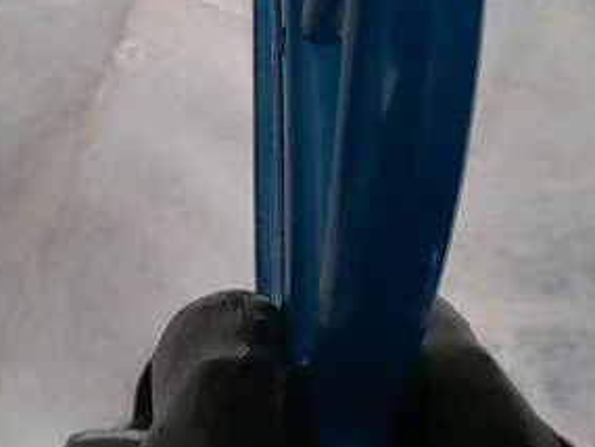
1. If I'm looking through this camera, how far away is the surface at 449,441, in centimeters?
Approx. 6.5 centimeters
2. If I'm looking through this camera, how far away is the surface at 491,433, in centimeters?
Approx. 6.5 centimeters
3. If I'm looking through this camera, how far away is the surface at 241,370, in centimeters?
Approx. 6.9 centimeters
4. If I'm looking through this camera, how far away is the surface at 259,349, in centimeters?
Approx. 7.3 centimeters
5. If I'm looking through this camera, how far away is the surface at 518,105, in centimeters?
Approx. 67.0 centimeters
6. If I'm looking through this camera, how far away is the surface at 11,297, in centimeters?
Approx. 62.8 centimeters
